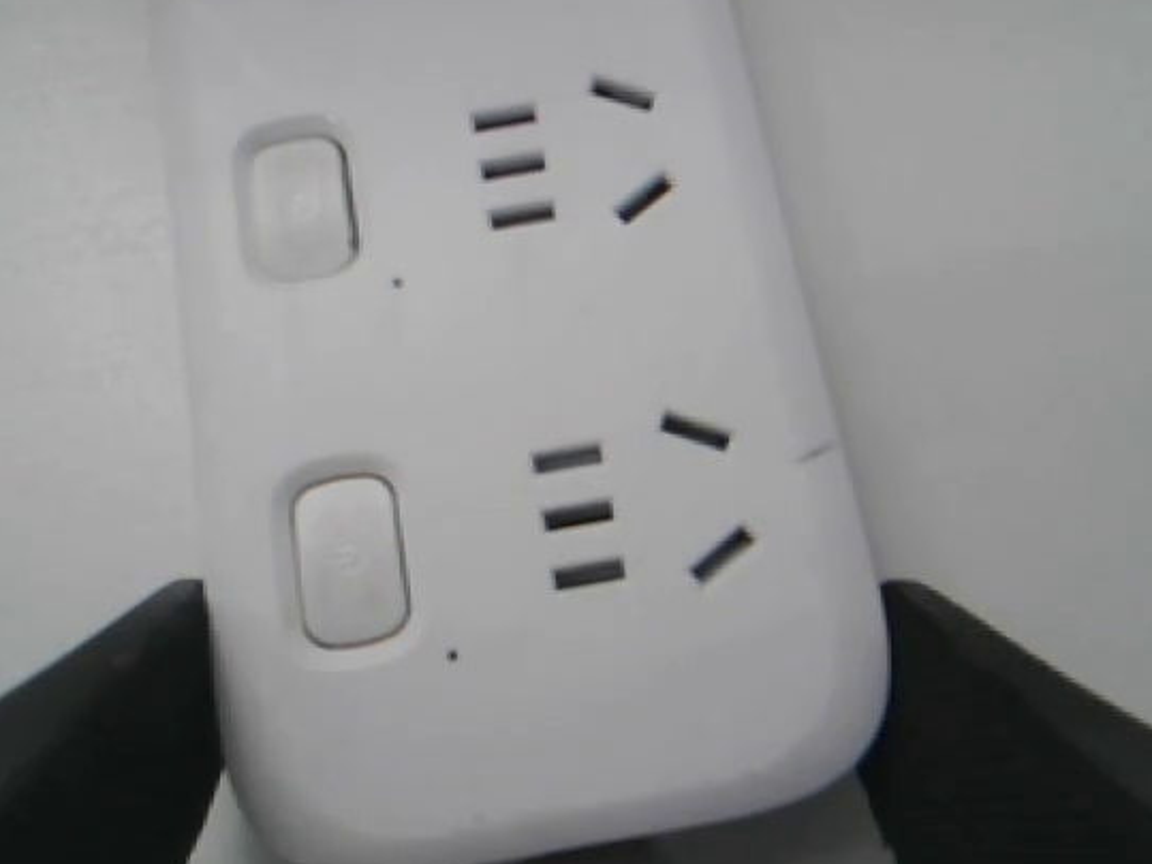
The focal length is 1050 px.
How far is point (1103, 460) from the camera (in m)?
0.148
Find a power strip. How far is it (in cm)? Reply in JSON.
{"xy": [541, 589], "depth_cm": 11.8}
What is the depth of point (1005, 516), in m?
0.146
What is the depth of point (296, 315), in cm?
13.1
